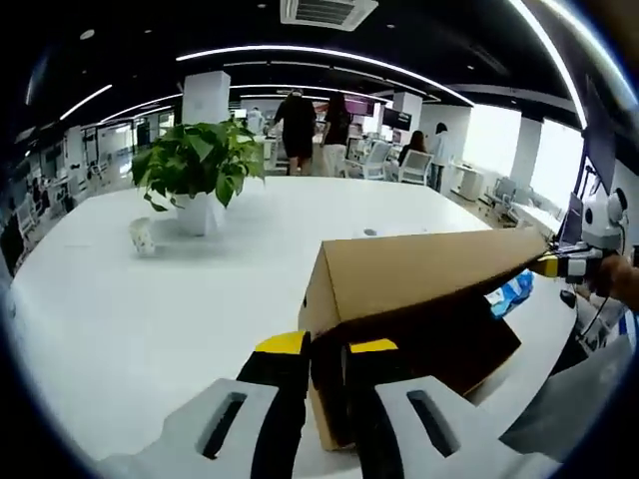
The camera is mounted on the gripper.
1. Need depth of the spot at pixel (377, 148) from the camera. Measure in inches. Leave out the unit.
96.9
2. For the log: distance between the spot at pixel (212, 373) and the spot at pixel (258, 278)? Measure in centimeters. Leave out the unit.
21.2
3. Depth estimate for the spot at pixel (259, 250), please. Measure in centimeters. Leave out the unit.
47.5
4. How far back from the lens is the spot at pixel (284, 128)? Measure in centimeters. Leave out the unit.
252.0
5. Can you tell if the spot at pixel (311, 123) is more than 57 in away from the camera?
Yep.
